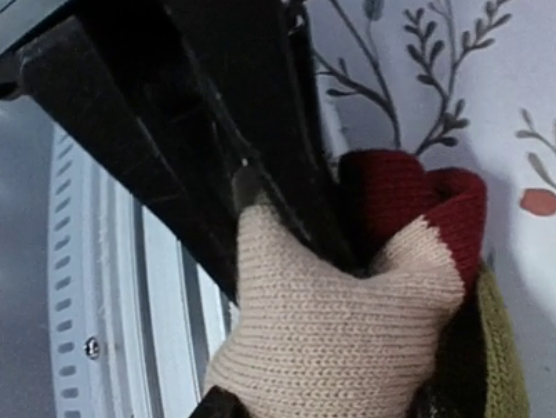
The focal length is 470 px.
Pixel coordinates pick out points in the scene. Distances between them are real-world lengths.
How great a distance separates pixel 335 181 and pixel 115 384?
0.144 metres

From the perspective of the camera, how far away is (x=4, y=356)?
26.2 centimetres

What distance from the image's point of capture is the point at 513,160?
0.353 ft

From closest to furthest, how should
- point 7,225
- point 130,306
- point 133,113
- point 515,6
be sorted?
point 133,113
point 515,6
point 130,306
point 7,225

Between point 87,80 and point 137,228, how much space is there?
0.124 m

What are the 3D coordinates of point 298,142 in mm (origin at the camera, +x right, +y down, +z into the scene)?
(4, -12, 82)

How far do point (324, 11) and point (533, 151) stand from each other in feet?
0.298

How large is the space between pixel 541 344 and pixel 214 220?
0.260 ft

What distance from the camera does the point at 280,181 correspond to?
0.281ft

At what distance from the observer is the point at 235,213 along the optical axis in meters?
0.099

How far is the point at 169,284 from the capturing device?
0.177 metres

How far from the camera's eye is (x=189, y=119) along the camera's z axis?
0.331 feet

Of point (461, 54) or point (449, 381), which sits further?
point (461, 54)

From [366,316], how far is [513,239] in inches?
1.90

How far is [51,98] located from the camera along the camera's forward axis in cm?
8.0

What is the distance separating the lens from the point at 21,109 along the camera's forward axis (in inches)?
12.99

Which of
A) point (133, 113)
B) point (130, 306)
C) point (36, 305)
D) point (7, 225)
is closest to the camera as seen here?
point (133, 113)

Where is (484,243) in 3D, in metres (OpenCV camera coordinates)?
(0.051, 0.009, 0.109)

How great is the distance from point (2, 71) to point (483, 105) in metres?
0.117

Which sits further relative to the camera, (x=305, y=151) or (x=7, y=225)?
(x=7, y=225)

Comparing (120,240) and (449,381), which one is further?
(120,240)

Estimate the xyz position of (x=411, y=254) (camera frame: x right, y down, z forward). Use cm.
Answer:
(2.7, 0.9, 9.3)

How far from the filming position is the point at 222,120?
83 millimetres
